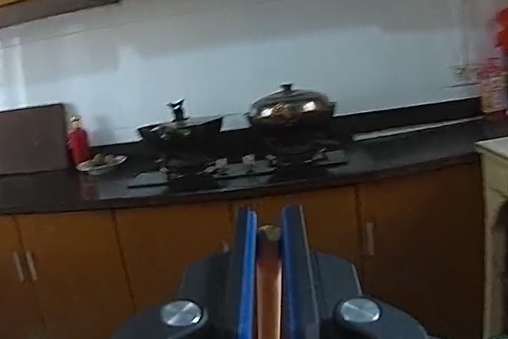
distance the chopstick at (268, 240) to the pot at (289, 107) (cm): 142
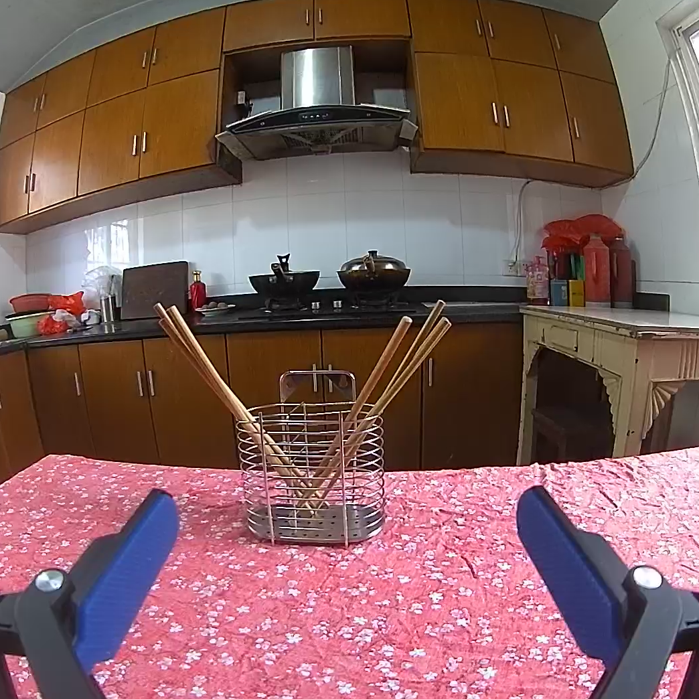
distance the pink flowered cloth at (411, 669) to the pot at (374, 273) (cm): 154
